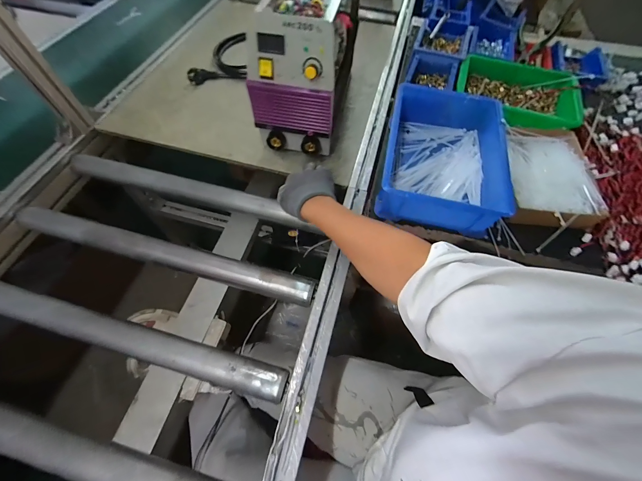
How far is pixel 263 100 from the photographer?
19.19 inches

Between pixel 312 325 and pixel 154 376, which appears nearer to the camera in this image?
pixel 312 325

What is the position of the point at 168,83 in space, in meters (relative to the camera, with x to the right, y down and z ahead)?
(-0.392, -0.406, 0.705)

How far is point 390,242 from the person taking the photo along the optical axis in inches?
13.96

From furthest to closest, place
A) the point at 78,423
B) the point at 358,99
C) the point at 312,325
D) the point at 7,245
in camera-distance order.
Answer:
the point at 78,423 → the point at 358,99 → the point at 7,245 → the point at 312,325

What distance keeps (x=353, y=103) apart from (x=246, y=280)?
52.3cm

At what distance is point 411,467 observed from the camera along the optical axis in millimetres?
273

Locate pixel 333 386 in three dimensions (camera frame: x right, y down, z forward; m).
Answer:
(0.023, 0.270, 0.504)

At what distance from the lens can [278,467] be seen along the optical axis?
34.8 centimetres

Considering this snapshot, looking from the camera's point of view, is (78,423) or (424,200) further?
(78,423)

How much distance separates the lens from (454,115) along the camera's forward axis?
1.955ft

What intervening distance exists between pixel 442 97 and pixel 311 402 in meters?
0.607

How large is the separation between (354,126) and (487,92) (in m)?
0.333

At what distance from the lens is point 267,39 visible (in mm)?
424

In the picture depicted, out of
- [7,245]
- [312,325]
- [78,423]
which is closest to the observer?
[312,325]

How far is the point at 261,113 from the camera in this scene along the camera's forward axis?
1.668ft

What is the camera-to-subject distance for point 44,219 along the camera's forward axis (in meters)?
0.518

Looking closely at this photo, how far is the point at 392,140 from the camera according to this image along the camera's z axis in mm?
495

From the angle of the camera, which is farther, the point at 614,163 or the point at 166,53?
the point at 166,53

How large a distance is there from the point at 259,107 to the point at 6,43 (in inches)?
16.40

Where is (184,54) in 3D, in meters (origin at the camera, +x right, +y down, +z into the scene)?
(-0.380, -0.520, 0.764)

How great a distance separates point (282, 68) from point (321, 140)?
0.152 m

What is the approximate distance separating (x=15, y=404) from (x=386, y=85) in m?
1.335
